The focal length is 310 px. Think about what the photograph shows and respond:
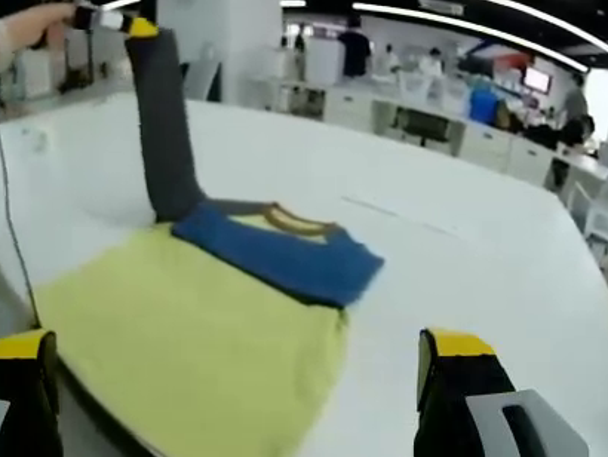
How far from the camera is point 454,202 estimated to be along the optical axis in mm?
727

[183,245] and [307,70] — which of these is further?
[307,70]

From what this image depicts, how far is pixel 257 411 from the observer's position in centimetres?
25.6

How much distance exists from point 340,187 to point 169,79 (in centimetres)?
44.3

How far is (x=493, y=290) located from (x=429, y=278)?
0.126 m

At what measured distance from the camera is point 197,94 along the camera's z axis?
153.4cm

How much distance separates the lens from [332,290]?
0.407 meters

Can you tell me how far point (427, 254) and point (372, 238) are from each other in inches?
4.10

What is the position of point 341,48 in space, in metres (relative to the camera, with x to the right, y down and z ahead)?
(0.392, -1.514, 2.377)

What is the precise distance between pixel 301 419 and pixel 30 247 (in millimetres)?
472

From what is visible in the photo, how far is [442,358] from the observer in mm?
92

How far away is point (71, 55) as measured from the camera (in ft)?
13.583

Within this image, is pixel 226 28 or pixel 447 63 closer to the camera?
pixel 226 28

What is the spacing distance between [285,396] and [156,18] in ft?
12.132

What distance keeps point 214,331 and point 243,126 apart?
90.4 centimetres

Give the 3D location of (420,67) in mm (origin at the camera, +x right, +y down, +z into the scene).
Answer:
(2355, -2903, 5124)

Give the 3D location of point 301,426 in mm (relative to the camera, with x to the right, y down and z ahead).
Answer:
(8, 182, 249)

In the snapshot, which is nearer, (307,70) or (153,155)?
(153,155)

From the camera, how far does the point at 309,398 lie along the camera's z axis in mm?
277

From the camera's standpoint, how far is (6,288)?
0.928ft

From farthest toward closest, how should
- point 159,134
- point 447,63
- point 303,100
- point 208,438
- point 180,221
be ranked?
1. point 447,63
2. point 303,100
3. point 180,221
4. point 159,134
5. point 208,438

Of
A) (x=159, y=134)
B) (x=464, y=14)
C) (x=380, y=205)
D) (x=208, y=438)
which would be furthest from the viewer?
(x=464, y=14)

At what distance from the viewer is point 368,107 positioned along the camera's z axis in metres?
2.362
